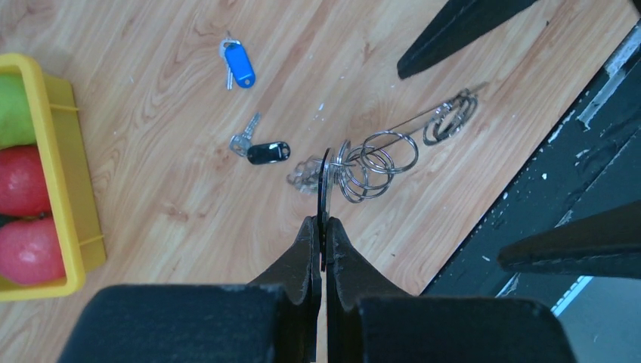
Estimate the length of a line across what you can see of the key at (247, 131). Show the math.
Real span ≈ 5.2 cm
Opposite edges: (235, 153), (258, 112)
Apparent span = √((258 - 235)² + (153 - 112)²) = 47 px
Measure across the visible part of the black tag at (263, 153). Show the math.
Real span ≈ 4.9 cm
Opposite edges: (246, 156), (290, 150)
Apparent span = √((290 - 246)² + (156 - 150)²) = 44 px
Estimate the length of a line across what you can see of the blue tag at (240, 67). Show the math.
Real span ≈ 4.9 cm
Opposite edges: (230, 44), (249, 87)
Apparent span = √((249 - 230)² + (87 - 44)²) = 47 px
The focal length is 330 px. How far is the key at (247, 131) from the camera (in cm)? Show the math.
Distance = focal length · real span / apparent span = 330 · 5.2 / 47 = 36.5 cm
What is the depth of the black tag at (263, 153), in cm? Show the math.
Distance = focal length · real span / apparent span = 330 · 4.9 / 44 = 36.8 cm
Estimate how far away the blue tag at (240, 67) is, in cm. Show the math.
Distance = focal length · real span / apparent span = 330 · 4.9 / 47 = 34.4 cm
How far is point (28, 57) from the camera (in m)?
0.315
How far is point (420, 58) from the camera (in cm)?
12.0
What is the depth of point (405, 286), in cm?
36.9
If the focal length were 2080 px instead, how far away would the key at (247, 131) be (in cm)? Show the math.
Distance = focal length · real span / apparent span = 2080 · 5.2 / 47 = 230.1 cm
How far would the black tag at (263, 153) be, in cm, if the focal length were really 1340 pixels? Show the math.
Distance = focal length · real span / apparent span = 1340 · 4.9 / 44 = 149.2 cm
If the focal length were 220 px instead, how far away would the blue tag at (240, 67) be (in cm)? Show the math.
Distance = focal length · real span / apparent span = 220 · 4.9 / 47 = 22.9 cm
